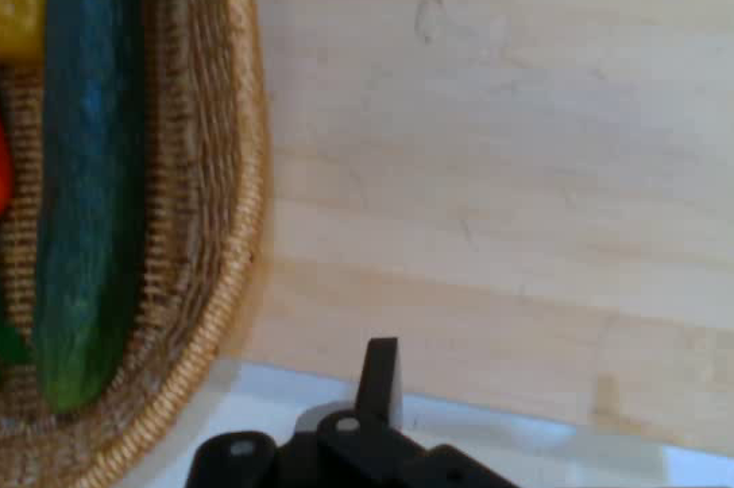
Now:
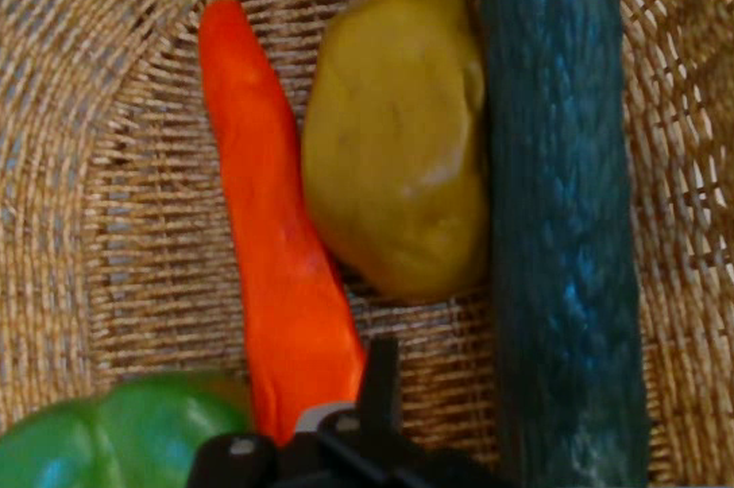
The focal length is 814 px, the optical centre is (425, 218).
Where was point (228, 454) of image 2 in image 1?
on the gripper
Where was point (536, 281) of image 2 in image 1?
[52, 38]
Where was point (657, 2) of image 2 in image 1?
out of view
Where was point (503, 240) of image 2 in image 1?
[45, 17]
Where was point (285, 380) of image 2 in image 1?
out of view
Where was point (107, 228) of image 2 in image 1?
out of view
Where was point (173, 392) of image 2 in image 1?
out of view
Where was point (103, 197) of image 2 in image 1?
out of view
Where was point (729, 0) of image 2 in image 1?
out of view
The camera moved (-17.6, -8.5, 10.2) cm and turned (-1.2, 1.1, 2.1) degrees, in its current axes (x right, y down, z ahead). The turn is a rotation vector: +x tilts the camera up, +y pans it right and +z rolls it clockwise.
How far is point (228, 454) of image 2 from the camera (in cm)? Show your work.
In image 1: it moves with the camera, so can't triangulate
Depth by eye ≈ 12.1 cm
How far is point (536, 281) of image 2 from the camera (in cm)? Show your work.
In image 1: (52, 38)
Lens distortion: small
With the camera's turn undone = (52, 38) rotated by (1.2, -1.1, -2.1) degrees = (24, 33)
Parallax in x = 24 - 536 = -512 px
Pixels from centre = 24 - 425 = -401 px
Depth = (focal length · move right - pixels from centre · move ahead) / parallax = (814 · (-17.6) - (-401) · 10.2) / (-512) = (-14326.4 - (-4090.2)) / (-512) = -10236.2 / (-512) = 20.0 cm
